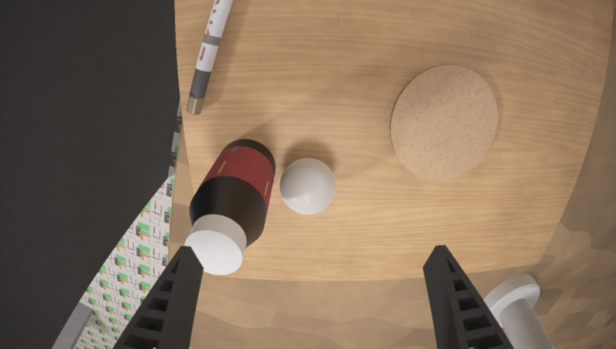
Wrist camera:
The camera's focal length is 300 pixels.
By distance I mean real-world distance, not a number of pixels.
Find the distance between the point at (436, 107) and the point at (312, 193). about 11 cm
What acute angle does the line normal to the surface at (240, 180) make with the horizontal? about 1 degree
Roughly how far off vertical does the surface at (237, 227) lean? about 1 degree
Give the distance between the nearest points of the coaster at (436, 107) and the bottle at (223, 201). about 9 cm
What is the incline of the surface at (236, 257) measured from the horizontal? about 0 degrees
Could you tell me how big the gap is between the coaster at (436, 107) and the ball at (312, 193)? about 5 cm
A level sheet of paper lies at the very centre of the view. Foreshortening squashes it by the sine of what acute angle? about 63 degrees
